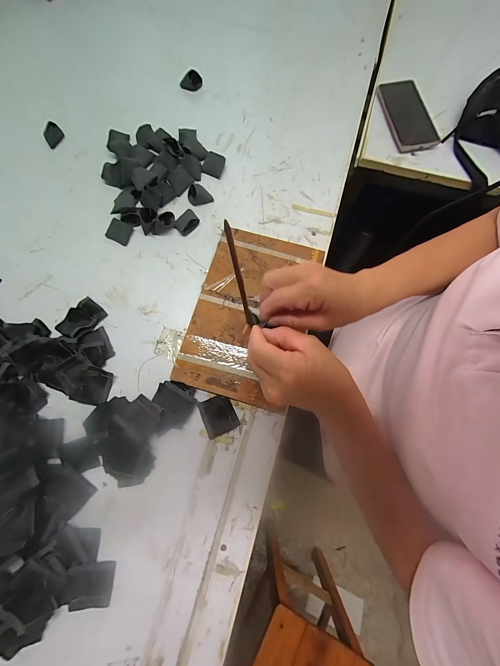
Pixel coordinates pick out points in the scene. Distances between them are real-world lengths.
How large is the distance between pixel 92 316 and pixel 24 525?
0.279 meters

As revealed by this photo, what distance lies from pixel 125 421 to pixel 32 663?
299 mm

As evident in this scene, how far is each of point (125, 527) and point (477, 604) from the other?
0.371 m

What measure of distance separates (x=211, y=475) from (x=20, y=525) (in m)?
0.232

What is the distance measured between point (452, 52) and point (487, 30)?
0.119 m

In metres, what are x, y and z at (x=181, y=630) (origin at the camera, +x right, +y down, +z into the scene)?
(-0.086, 0.371, 0.303)

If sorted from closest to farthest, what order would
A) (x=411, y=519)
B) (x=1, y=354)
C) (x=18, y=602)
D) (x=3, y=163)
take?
(x=411, y=519)
(x=18, y=602)
(x=1, y=354)
(x=3, y=163)

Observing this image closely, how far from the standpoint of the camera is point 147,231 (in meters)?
0.428

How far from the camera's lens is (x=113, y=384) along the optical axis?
14.64 inches

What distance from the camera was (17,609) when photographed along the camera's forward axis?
28.6 cm

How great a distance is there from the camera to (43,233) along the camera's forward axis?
17.05 inches

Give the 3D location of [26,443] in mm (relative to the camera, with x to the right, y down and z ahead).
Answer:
(-299, 148, 325)

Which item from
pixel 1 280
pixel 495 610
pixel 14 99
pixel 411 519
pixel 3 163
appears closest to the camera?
pixel 495 610

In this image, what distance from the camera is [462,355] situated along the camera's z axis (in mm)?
194

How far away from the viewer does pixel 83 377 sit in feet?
1.169

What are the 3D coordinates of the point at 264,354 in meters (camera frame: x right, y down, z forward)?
(0.012, 0.018, 0.199)

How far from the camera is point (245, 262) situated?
1.331 ft

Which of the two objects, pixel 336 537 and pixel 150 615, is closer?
pixel 150 615

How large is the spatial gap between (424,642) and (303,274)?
29.4cm

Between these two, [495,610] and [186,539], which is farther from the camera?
[186,539]

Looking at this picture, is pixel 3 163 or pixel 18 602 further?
pixel 3 163

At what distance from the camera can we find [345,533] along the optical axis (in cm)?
100.7

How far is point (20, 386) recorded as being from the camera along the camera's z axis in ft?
1.178
